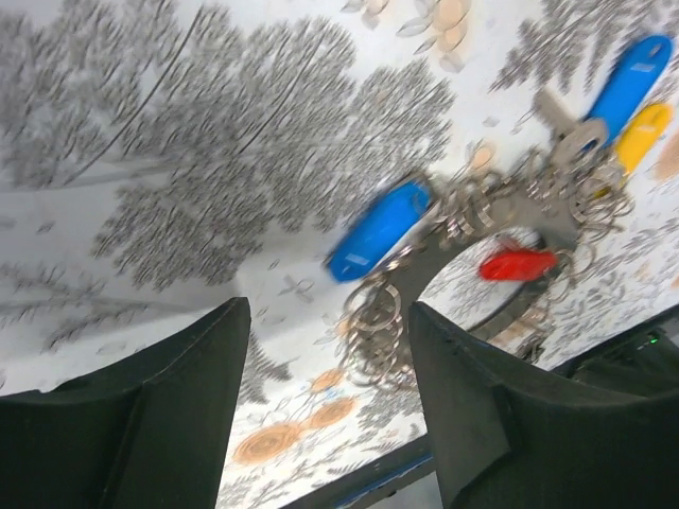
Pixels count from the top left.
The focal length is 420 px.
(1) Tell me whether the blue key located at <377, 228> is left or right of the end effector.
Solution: right
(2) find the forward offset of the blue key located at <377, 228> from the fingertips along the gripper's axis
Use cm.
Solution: 2.6 centimeters
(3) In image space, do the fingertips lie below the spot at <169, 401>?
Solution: no
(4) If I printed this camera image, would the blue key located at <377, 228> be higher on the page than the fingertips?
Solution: yes
